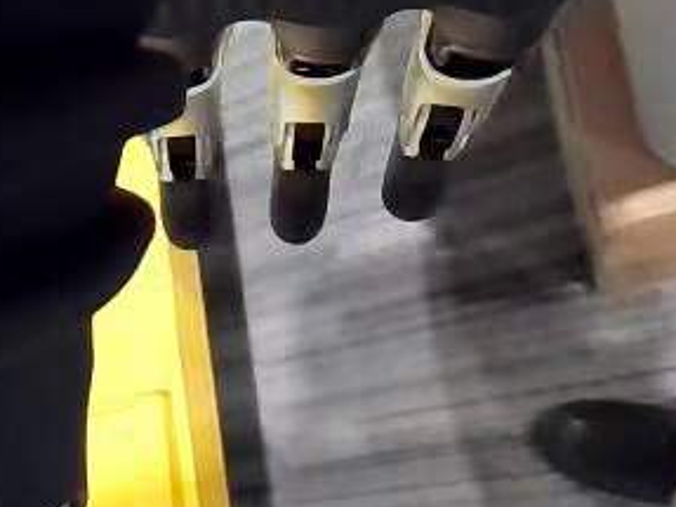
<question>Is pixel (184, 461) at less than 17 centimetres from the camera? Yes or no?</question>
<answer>No.</answer>
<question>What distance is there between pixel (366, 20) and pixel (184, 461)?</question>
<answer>386 millimetres.</answer>
